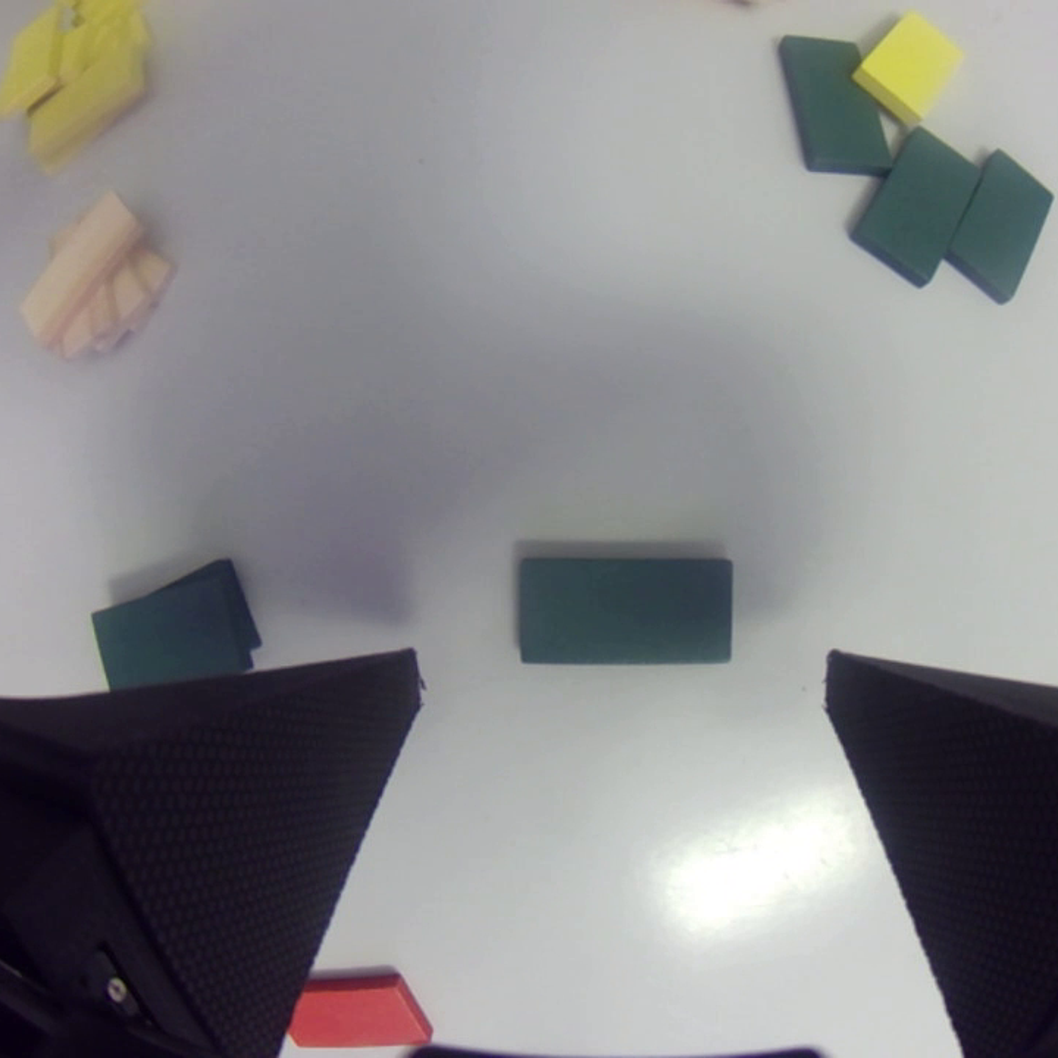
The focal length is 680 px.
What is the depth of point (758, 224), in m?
0.144
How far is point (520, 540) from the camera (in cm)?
13.6
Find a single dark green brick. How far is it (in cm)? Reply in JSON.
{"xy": [625, 609], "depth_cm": 13.2}
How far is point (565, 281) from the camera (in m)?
0.140
